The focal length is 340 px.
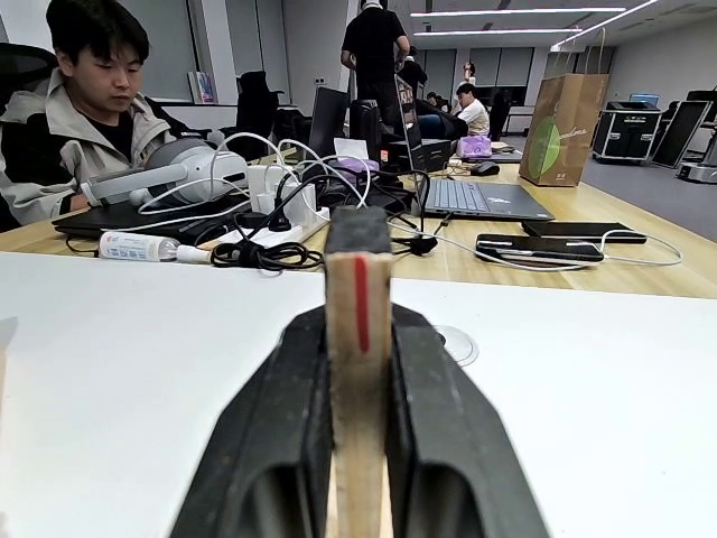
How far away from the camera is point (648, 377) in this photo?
0.262 m

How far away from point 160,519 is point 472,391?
189 mm

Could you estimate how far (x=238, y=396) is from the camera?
0.062 meters

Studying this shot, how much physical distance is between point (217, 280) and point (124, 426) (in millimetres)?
210

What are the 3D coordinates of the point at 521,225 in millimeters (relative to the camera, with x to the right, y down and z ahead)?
(303, -118, 631)

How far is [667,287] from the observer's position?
406 millimetres

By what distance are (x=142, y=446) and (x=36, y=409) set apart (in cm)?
9.3

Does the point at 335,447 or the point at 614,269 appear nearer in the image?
the point at 335,447

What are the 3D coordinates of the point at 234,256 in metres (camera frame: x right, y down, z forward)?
(-0.164, -0.044, 0.452)

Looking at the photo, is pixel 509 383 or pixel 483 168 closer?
pixel 509 383

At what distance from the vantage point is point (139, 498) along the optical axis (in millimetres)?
180

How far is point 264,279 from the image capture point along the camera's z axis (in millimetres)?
407

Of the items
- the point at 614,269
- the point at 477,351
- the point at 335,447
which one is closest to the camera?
the point at 335,447

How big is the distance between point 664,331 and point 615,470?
194 millimetres

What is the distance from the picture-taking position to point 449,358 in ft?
0.223

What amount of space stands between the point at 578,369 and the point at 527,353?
37 mm

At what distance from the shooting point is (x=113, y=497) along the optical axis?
0.588ft

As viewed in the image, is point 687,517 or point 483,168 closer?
point 687,517

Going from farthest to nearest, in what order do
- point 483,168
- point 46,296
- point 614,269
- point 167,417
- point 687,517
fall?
1. point 483,168
2. point 614,269
3. point 46,296
4. point 167,417
5. point 687,517

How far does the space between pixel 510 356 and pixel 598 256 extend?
0.285 meters

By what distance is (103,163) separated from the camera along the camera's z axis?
3.053 feet

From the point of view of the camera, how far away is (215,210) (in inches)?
23.98

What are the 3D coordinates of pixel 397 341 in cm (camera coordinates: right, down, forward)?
(0.8, 1.1, 7.2)
